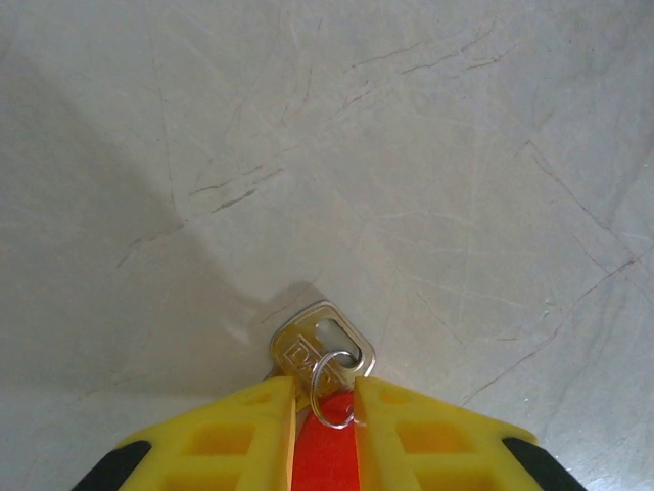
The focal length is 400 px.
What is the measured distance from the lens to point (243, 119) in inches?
3.37

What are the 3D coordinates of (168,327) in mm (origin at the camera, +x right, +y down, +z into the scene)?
(-33, 17, 86)

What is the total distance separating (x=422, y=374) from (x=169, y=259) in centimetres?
7.2

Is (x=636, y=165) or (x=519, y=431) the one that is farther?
(x=636, y=165)

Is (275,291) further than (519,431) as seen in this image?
Yes

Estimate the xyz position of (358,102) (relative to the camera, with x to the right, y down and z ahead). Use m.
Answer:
(0.009, -0.033, 0.093)

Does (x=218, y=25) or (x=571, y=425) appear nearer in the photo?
(x=218, y=25)

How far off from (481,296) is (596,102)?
6.6 centimetres

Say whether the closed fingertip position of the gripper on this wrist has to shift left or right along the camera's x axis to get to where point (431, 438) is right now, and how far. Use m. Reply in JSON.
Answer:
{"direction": "right", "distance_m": 0.019}

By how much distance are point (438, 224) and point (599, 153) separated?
59 millimetres

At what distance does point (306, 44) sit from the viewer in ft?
0.288

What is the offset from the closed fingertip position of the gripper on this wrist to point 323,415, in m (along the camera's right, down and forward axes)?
(0.000, 0.006, 0.004)

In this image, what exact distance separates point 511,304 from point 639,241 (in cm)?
5.3

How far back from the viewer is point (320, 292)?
0.096m

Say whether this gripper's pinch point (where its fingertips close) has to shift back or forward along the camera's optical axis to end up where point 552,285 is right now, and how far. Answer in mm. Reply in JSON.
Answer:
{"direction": "forward", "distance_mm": 26}

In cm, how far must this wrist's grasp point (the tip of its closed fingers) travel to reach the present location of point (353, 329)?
1.8

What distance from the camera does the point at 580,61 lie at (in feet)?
0.368

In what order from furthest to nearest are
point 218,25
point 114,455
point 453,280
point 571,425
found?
point 571,425, point 453,280, point 218,25, point 114,455

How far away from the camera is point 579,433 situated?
0.131m

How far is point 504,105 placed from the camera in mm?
106

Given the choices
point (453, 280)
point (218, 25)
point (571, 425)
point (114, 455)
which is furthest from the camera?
point (571, 425)

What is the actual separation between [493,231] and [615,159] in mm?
49

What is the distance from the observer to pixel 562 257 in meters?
0.119

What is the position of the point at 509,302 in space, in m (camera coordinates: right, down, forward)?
(0.054, 0.016, 0.115)

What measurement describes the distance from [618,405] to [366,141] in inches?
5.00

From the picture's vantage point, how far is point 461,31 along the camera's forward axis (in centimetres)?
9.9

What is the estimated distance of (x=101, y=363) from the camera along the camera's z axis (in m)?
0.083
